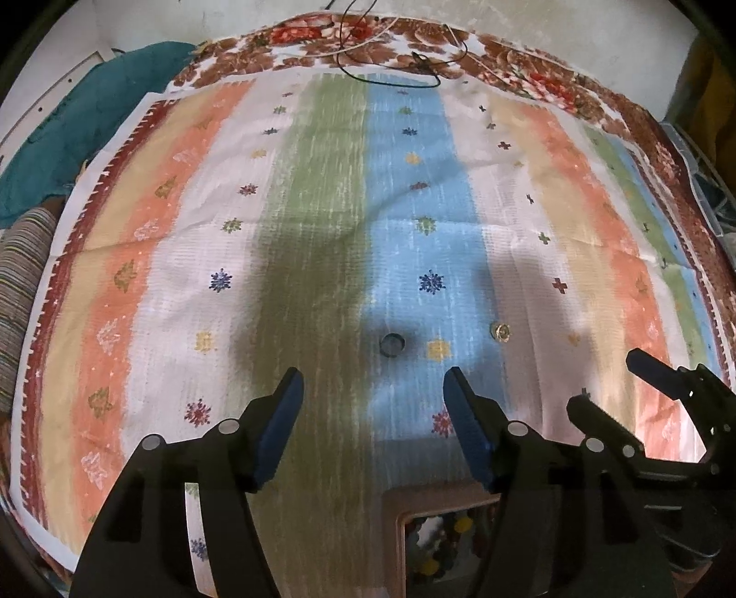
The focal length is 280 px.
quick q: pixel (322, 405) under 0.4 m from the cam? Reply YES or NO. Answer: YES
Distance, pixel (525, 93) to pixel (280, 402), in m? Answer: 0.760
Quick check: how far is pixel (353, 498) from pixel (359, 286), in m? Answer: 0.166
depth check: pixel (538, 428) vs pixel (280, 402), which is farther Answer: pixel (538, 428)
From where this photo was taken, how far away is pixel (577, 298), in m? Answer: 0.242
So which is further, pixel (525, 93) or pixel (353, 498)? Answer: pixel (525, 93)
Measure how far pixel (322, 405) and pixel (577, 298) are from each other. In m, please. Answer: 0.267
